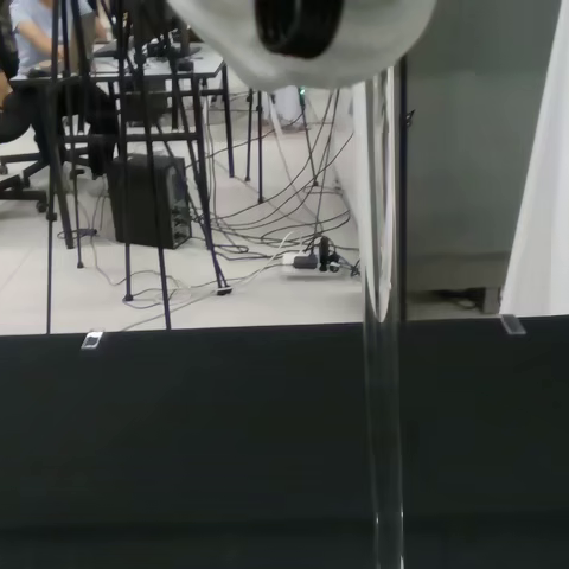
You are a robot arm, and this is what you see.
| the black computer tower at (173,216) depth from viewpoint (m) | 3.053 |
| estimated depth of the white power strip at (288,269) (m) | 2.858 |
